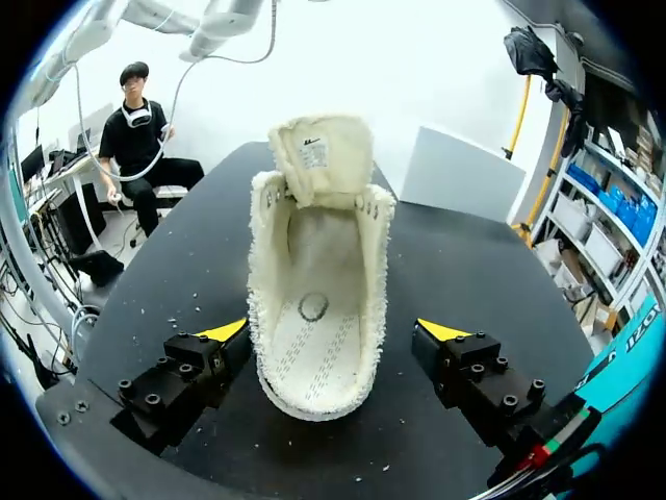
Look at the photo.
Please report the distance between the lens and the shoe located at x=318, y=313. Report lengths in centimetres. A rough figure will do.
The depth is 16 cm.
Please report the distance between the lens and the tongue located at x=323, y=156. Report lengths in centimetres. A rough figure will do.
The depth is 18 cm.
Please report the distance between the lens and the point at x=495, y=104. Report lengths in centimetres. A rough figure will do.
The depth is 106 cm.
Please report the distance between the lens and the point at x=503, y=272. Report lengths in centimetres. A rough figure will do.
The depth is 26 cm.
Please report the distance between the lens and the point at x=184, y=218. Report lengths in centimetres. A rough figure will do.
The depth is 25 cm.
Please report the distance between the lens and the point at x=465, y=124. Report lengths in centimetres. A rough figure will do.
The depth is 122 cm.
